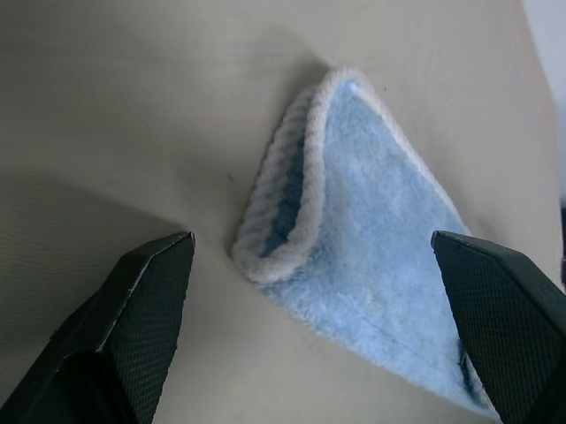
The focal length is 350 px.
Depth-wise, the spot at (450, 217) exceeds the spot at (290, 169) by 110 mm.
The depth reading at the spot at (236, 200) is 113 mm.
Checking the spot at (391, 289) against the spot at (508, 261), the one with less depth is the spot at (508, 261).
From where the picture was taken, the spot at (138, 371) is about 65 mm away.
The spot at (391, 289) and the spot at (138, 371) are 127 mm apart.
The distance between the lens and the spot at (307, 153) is 119 mm.
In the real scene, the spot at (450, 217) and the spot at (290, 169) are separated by 155 mm, point to point.
